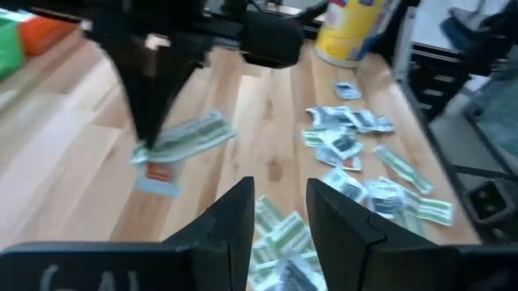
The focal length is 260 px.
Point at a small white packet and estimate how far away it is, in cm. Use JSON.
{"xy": [157, 175], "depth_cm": 18.0}
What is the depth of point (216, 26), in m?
0.167
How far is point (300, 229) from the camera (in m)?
0.273
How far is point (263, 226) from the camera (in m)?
0.267
